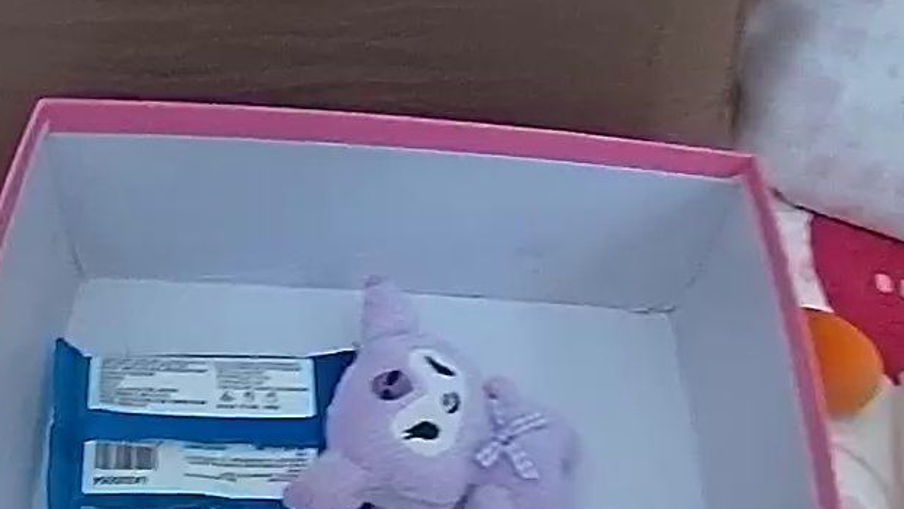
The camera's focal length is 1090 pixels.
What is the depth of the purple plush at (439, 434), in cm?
42.5
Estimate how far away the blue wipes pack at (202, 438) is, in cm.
42.9
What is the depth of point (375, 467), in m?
0.40
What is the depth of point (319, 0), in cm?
40.4
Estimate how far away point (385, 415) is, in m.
0.40
